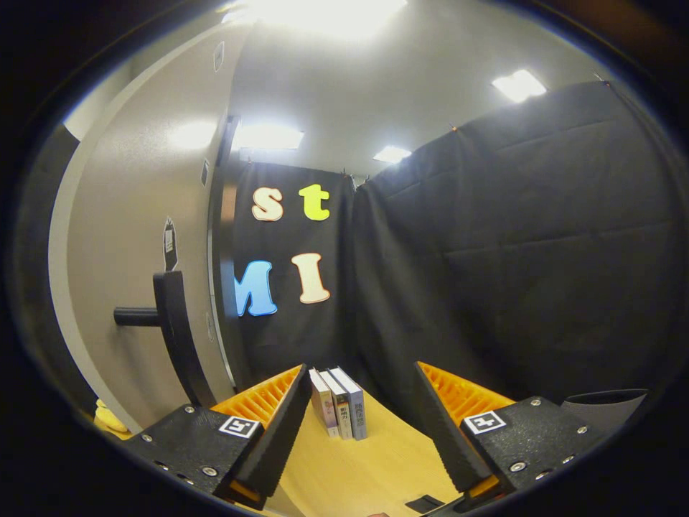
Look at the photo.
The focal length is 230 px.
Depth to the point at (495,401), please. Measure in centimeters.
7.1 centimeters.
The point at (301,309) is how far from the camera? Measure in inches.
43.3 inches.
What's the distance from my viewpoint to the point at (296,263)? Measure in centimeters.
113.5 centimeters.
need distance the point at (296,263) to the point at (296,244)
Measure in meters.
0.107 meters.
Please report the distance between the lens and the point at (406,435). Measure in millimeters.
430 millimeters.
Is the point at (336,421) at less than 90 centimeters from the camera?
Yes.
